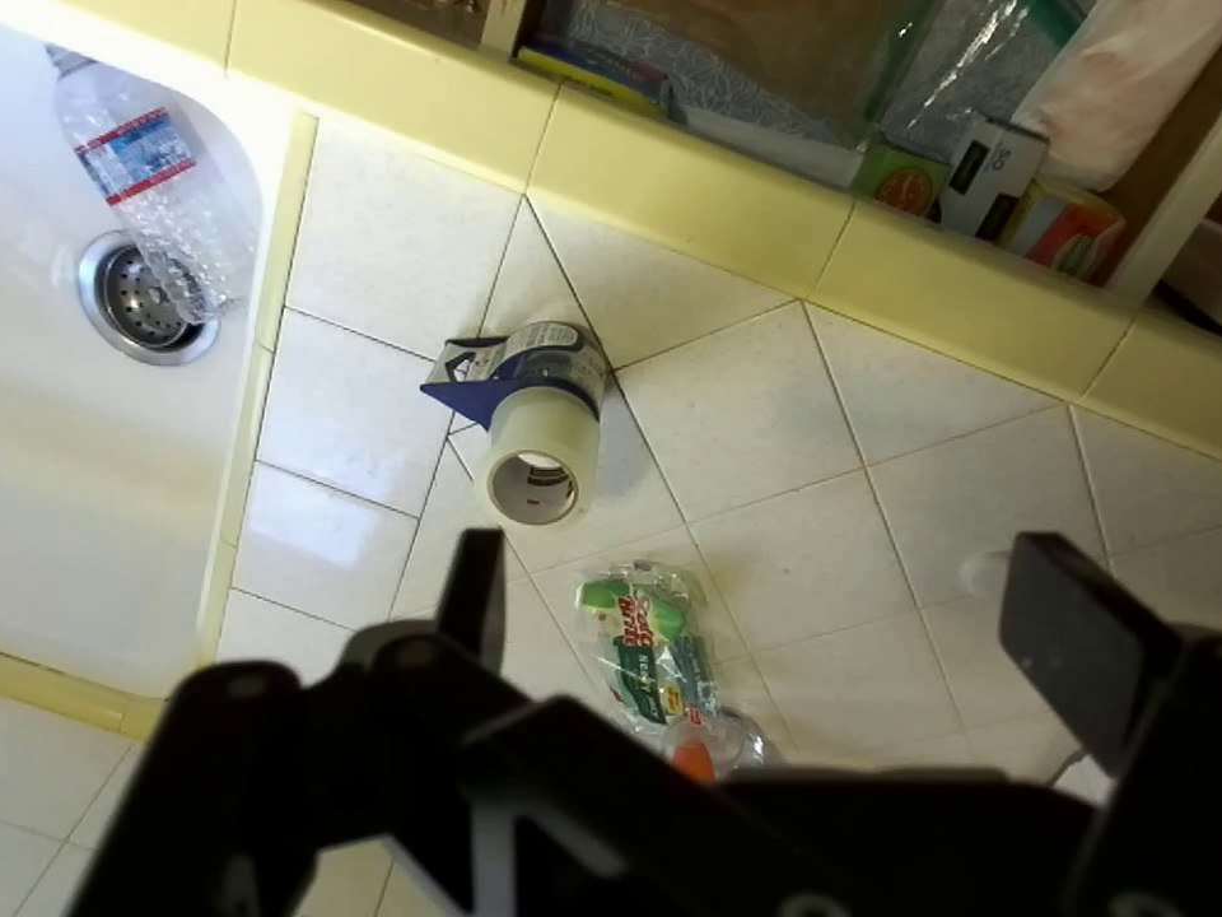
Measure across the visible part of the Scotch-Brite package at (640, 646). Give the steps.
Physical size ≈ 6.9 cm
Edges: (593, 656), (698, 636)
Size in pixels = √((698 − 593)² + (656 − 636)²) = 107 px
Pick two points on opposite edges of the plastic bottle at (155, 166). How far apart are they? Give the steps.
Physical size ≈ 7.3 cm
Edges: (105, 198), (198, 140)
Size in pixels = √((198 − 105)² + (198 − 140)²) = 110 px
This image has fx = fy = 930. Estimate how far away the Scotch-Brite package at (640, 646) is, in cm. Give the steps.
Distance = focal length × physical size ÷ size in pixels = 930 × 6.9 ÷ 107 = 60.0 cm
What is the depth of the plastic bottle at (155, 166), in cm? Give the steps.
Distance = focal length × physical size ÷ size in pixels = 930 × 7.3 ÷ 110 = 61.7 cm
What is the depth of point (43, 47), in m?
0.64
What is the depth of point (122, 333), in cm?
76.1
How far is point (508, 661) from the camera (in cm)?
64.2
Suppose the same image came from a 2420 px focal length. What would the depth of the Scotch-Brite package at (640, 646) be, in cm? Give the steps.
Distance = focal length × physical size ÷ size in pixels = 2420 × 6.9 ÷ 107 = 156.1 cm
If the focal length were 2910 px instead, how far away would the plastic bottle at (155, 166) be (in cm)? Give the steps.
Distance = focal length × physical size ÷ size in pixels = 2910 × 7.3 ÷ 110 = 193.1 cm
